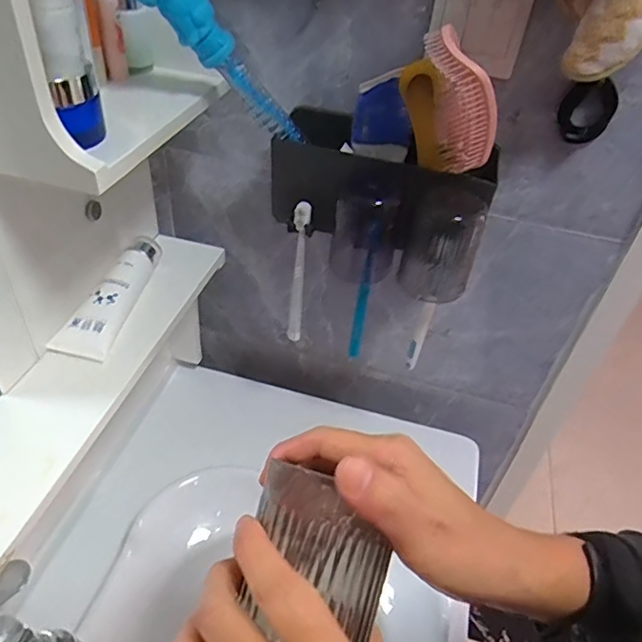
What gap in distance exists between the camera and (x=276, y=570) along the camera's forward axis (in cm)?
22.8

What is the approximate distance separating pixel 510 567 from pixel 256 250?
0.547m

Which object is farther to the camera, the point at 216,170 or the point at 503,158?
the point at 216,170

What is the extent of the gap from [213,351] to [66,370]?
38.0cm

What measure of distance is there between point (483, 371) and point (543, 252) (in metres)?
0.201

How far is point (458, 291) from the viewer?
1.768 feet

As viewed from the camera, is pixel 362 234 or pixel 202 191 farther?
pixel 202 191

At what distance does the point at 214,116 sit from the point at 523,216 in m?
0.363

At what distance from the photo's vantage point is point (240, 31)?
1.814ft

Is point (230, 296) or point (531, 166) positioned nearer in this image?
point (531, 166)

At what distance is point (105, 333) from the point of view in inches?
20.74

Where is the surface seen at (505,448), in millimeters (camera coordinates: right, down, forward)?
(284, 196, 840)

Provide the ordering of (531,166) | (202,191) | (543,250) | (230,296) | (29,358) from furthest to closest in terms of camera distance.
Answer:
(230,296)
(202,191)
(543,250)
(531,166)
(29,358)

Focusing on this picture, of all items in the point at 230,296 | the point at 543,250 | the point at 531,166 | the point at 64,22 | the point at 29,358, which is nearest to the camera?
the point at 64,22

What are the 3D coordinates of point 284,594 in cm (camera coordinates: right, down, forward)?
(-1.5, 11.2, 22.3)

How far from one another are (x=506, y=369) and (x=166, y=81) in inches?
21.34

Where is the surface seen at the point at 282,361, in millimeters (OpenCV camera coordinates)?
(-60, 63, 851)

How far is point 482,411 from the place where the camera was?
2.645 ft

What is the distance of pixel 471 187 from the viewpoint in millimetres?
505

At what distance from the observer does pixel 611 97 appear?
488mm

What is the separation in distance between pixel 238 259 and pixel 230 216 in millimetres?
64

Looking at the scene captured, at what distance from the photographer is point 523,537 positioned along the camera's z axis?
27.9 cm

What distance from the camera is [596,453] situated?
2210 mm
